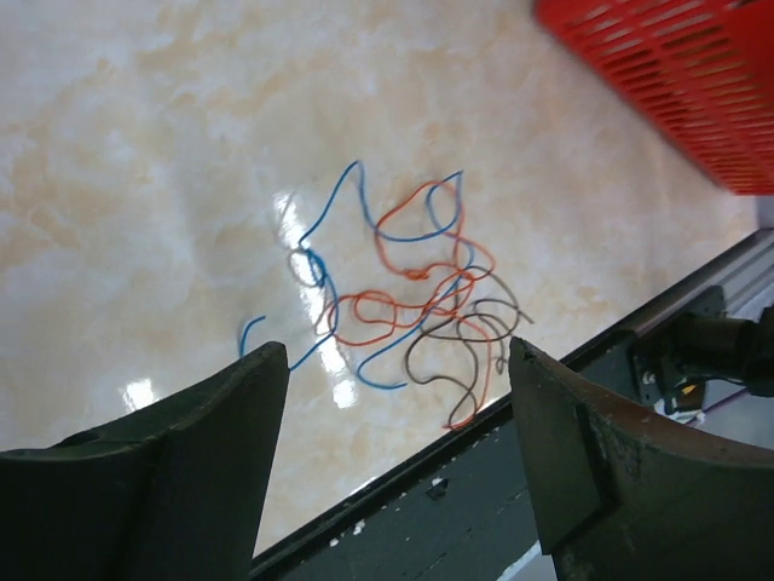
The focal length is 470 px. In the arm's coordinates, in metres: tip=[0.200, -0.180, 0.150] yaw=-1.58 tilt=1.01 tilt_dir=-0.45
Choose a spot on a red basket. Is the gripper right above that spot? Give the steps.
Red basket: at (692, 61)
Where the gripper would land: (260, 325)
Error right in the image ≈ 0.299 m
Error up in the image ≈ 0.192 m
Image right, in the arm's axes = (cos(yaw), sin(yaw)) = (cos(-1.58), sin(-1.58)) = (-0.009, -1.000)
Image up, in the arm's axes = (-sin(yaw), cos(yaw)) = (1.000, -0.009)
Move = error right × image right + error up × image up = 0.299 × (-0.009, -1.000) + 0.192 × (1.000, -0.009) = (0.189, -0.301) m
Goal = tip + move = (0.200, -0.180) + (0.189, -0.301) = (0.389, -0.481) m
Distance to move = √(0.189² + (-0.301)²) = 0.355 m
Lined up (within 0.02 m)? 0.355 ≥ 0.02, so no
